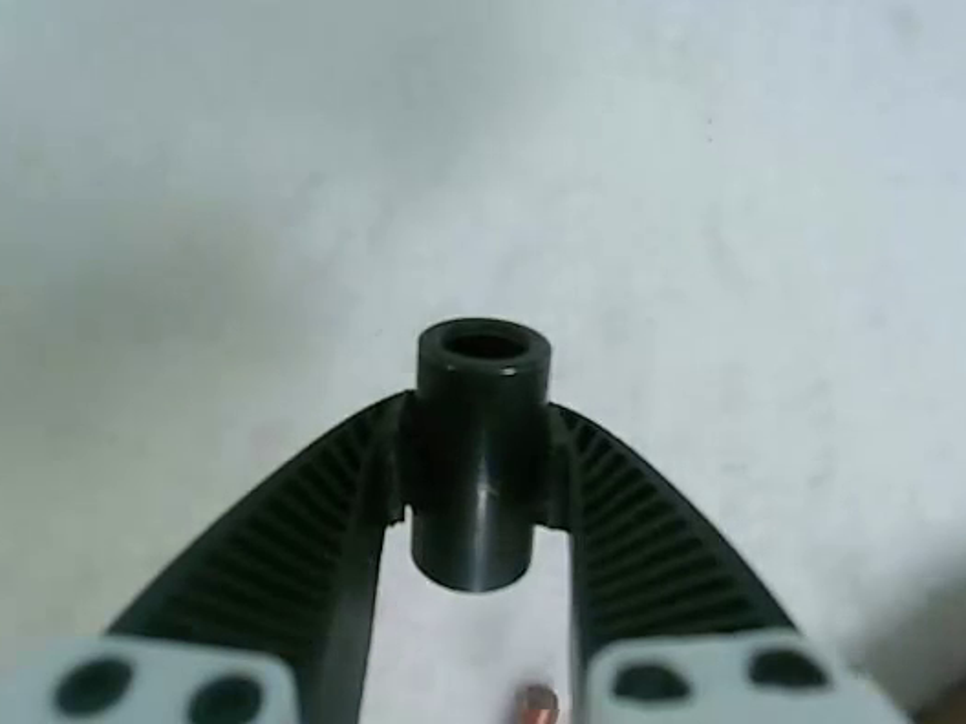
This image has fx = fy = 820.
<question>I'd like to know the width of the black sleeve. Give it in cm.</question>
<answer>approx. 2.2cm</answer>
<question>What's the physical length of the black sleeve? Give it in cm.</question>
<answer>approx. 4.2cm</answer>
